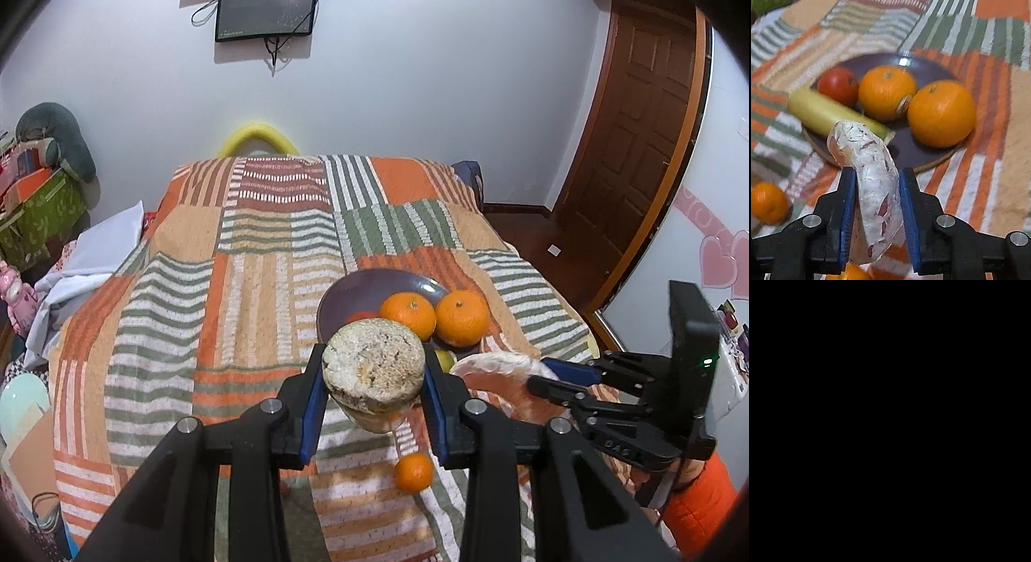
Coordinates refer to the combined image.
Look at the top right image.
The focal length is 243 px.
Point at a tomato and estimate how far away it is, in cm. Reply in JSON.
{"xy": [837, 85], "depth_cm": 25.3}
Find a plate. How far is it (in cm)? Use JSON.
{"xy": [923, 156], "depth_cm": 22.4}
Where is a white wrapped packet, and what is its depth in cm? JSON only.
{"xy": [877, 190], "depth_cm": 10.6}
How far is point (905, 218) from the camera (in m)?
0.087
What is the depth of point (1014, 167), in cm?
20.6
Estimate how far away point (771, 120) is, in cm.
28.8
